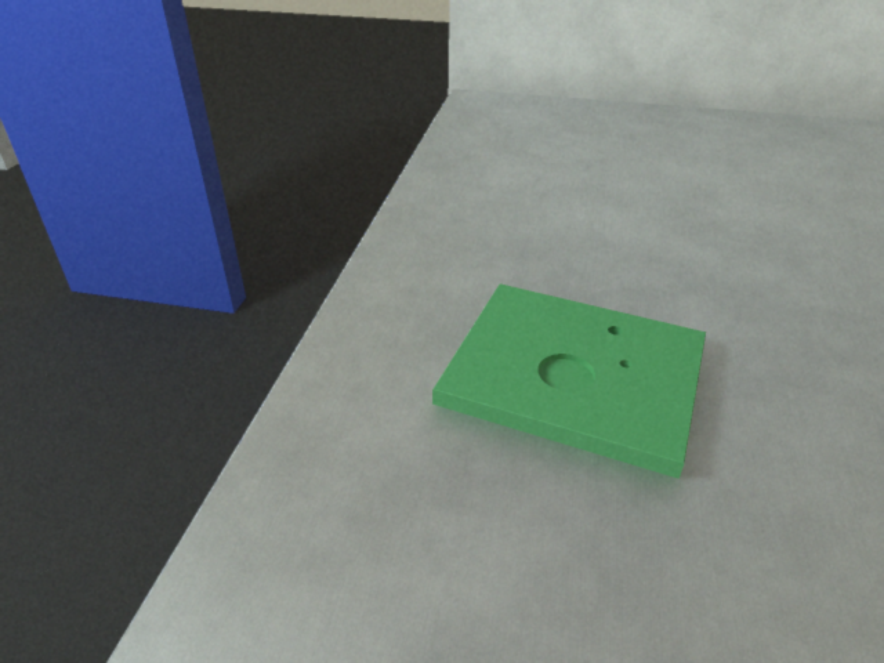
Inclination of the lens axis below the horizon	38 deg
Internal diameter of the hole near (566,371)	3.1 centimetres
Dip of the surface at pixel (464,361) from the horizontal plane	0 deg
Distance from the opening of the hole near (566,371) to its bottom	0.4 centimetres
